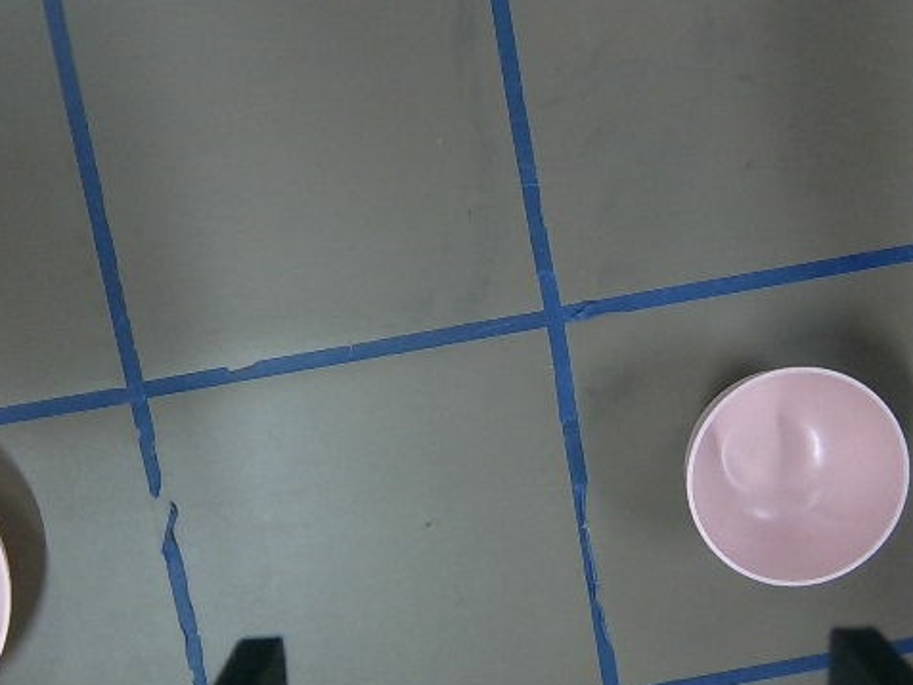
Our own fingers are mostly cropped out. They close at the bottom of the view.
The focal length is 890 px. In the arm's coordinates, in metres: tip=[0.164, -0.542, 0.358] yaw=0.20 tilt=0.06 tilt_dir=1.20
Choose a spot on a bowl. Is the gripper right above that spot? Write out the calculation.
Bowl: pixel (799, 454)
Going straight down, the gripper lands at: (494, 398)
Gap right in the picture ≈ 0.179 m
Gap up in the picture ≈ -0.038 m
Picture right, in the arm's axes = (cos(yaw), sin(yaw)) = (cos(0.20), sin(0.20)) = (0.980, 0.199)
Picture up, in the arm's axes = (-sin(yaw), cos(yaw)) = (-0.199, 0.980)
Move = gap right × picture right + gap up × picture up = 0.179 × (0.980, 0.199) + (-0.038) × (-0.199, 0.980) = (0.183, -0.002) m
Target = tip + move = (0.164, -0.542) + (0.183, -0.002) = (0.347, -0.544) m
Length of the move = √(0.183² + (-0.002)²) = 0.183 m
Lined up (within 0.02 m)? 0.183 ≥ 0.02, so no
